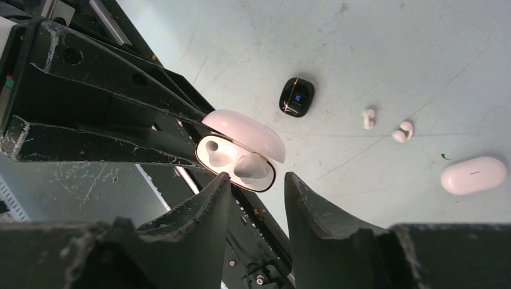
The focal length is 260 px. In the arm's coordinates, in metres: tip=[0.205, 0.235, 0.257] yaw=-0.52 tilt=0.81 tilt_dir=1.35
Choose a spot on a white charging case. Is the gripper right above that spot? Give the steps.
White charging case: pixel (237, 152)
Going straight down, the gripper lands at: (259, 173)
Gap right in the image ≈ -0.014 m
Gap up in the image ≈ 0.013 m
Image right, in the arm's axes = (cos(yaw), sin(yaw)) = (cos(-0.52), sin(-0.52)) = (0.868, -0.497)
Image up, in the arm's axes = (-sin(yaw), cos(yaw)) = (0.497, 0.868)
Move = gap right · image right + gap up · image up = -0.014 · (0.868, -0.497) + 0.013 · (0.497, 0.868) = (-0.006, 0.018) m
Goal = tip + move = (0.205, 0.235) + (-0.006, 0.018) = (0.199, 0.253) m
Length of the move = √((-0.006)² + 0.018²) = 0.019 m
Lined up (within 0.02 m)? 0.019 < 0.02, so yes
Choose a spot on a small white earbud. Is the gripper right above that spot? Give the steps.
Small white earbud: pixel (367, 114)
Going straight down, the gripper lands at: (259, 173)
Gap right in the image ≈ 0.080 m
Gap up in the image ≈ 0.034 m
Image right, in the arm's axes = (cos(yaw), sin(yaw)) = (cos(-0.52), sin(-0.52)) = (0.868, -0.497)
Image up, in the arm's axes = (-sin(yaw), cos(yaw)) = (0.497, 0.868)
Move = gap right · image right + gap up · image up = 0.080 · (0.868, -0.497) + 0.034 · (0.497, 0.868) = (0.086, -0.010) m
Goal = tip + move = (0.205, 0.235) + (0.086, -0.010) = (0.291, 0.225) m
Length of the move = √(0.086² + (-0.010)²) = 0.087 m
Lined up (within 0.02 m)? 0.087 ≥ 0.02, so no
